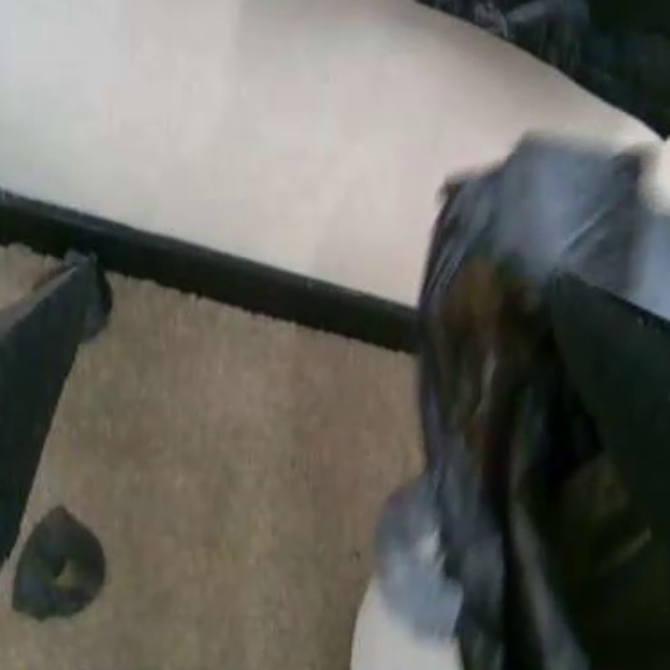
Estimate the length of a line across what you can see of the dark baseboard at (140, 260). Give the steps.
Real span ≈ 3.9 cm
Edges: (136, 278), (148, 235)
Span in pixels = √((148 − 136)² + (278 − 235)²) = 45 px
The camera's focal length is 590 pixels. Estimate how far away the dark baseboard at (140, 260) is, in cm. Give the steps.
Depth = focal length × real span ÷ span in pixels = 590 × 3.9 ÷ 45 = 51.1 cm
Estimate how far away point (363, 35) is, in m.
0.41
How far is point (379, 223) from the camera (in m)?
0.52
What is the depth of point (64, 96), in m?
0.44
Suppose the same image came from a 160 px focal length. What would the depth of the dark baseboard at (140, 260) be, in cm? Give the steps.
Depth = focal length × real span ÷ span in pixels = 160 × 3.9 ÷ 45 = 13.9 cm
